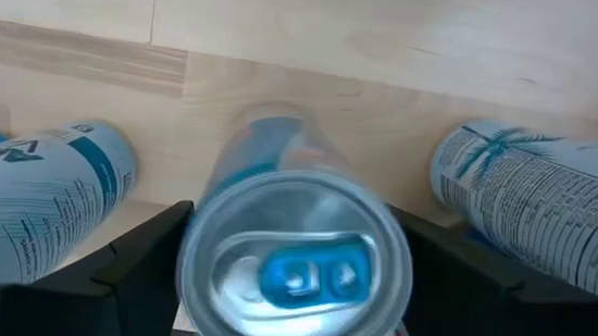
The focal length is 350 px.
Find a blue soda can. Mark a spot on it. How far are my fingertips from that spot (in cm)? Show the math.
Where the fingertips would meet: pixel (285, 212), depth ≈ 10.9 cm
Blue soda can: pixel (295, 260), depth ≈ 7.9 cm
Ahead = object depth - fingertip depth = 7.9 - 10.9 = -3.0 cm
Right of the fingertips ≈ -0.1 cm
Down from the fingertips ≈ 0.6 cm
Total distance = sqrt(ahead^2 + right^2 + down^2) = sqrt((-3.0)^2 + (-0.1)^2 + 0.6^2) = 3.1 cm
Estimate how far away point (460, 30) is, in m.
0.188
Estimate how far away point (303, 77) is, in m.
0.198
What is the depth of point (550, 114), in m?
0.198
